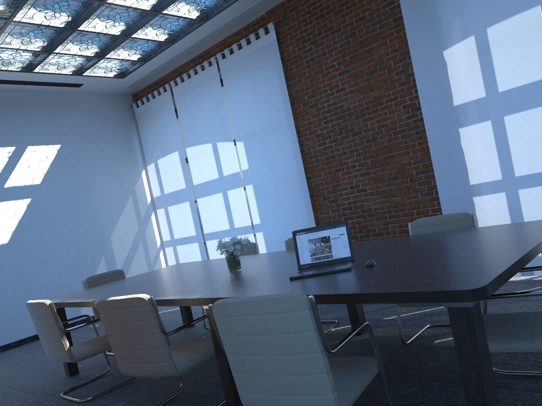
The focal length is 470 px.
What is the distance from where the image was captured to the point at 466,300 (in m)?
1.83

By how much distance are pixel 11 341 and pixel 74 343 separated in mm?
1364

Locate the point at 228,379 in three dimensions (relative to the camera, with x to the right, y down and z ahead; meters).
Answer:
(-0.28, 1.03, 3.06)

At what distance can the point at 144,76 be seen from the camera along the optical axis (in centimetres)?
828

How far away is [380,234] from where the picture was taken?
19.7ft

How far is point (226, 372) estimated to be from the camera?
3061mm

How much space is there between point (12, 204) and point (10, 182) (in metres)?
0.35

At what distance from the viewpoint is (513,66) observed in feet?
15.1

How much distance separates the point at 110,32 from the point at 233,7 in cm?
167

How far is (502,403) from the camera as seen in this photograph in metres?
2.51

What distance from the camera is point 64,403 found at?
403 cm

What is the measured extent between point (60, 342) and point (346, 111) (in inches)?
166

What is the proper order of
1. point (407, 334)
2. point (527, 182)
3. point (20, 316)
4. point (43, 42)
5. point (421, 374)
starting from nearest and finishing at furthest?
point (421, 374), point (407, 334), point (527, 182), point (43, 42), point (20, 316)

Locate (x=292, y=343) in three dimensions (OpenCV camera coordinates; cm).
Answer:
(9, 51, 196)

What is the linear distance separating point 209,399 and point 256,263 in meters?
1.28

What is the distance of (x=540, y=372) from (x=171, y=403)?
2.48 metres

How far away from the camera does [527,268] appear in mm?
2669

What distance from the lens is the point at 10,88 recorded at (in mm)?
7492

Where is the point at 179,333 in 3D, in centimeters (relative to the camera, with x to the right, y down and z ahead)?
(-113, 137, 576)

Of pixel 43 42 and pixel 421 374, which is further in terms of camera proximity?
pixel 43 42

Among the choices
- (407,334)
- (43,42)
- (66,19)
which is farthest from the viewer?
(43,42)

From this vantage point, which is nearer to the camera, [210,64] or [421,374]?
[421,374]

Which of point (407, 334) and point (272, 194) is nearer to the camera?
point (407, 334)
